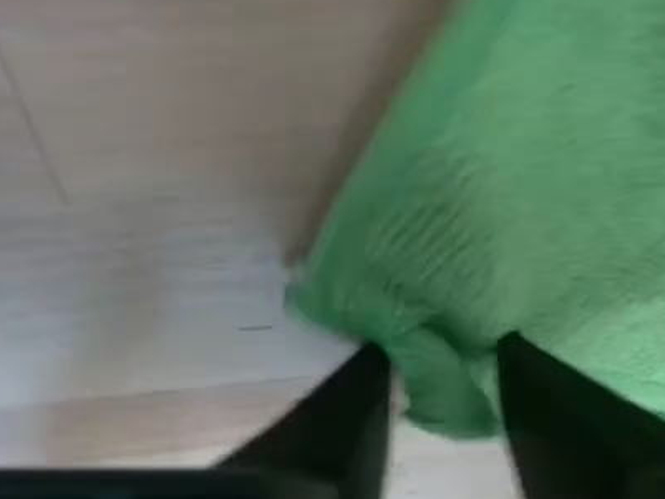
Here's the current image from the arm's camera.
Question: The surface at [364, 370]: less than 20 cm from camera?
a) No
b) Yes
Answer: b)

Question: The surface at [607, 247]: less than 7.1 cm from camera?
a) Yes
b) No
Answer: b)

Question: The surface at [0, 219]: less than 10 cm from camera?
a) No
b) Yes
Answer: b)

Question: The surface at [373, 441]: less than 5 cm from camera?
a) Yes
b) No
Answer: b)

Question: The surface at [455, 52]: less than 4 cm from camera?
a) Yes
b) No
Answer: b)

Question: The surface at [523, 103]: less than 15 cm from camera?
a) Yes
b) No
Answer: a)

